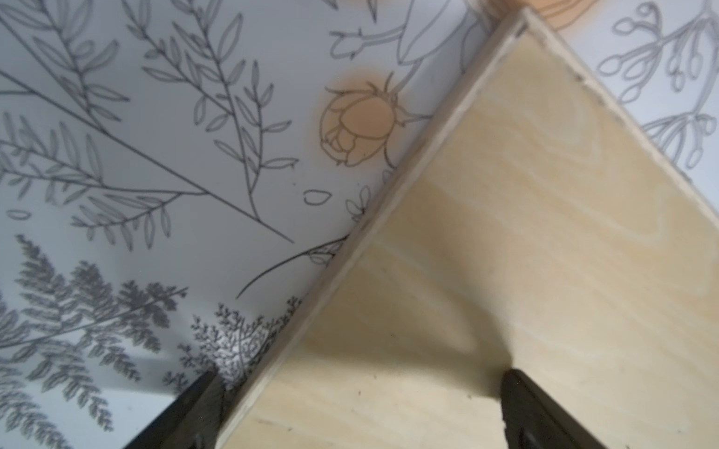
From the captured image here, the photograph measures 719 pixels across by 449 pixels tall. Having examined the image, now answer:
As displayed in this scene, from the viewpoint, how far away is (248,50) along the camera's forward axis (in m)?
0.069

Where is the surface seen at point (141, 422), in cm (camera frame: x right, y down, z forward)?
(-6.8, 5.8, 10.2)

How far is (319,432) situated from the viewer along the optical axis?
0.107 metres

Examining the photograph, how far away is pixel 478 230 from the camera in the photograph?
3.44 inches

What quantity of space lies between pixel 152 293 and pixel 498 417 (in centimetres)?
11.8

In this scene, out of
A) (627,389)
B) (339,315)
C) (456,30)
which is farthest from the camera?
(627,389)

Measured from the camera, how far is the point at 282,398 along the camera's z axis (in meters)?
0.100

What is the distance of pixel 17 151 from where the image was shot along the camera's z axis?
0.235 feet

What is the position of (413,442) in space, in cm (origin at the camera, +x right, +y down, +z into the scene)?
(1.9, 7.1, 11.4)

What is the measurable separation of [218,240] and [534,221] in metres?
0.087

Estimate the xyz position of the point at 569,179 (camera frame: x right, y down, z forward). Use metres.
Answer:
(0.057, -0.012, 0.085)

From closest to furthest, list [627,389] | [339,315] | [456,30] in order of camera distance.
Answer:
1. [456,30]
2. [339,315]
3. [627,389]

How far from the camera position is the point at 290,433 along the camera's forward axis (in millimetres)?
106

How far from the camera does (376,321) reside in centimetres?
9.4

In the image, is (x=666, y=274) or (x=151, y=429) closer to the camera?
(x=151, y=429)

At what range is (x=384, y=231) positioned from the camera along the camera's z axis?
0.084 m

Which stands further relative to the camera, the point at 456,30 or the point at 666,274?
the point at 666,274

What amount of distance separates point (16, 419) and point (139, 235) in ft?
0.235

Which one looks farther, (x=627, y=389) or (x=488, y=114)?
(x=627, y=389)

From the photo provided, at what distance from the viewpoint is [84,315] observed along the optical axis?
87 millimetres

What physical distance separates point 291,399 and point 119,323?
0.054m

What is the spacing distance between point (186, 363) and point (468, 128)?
102 mm

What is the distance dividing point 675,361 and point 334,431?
123 mm
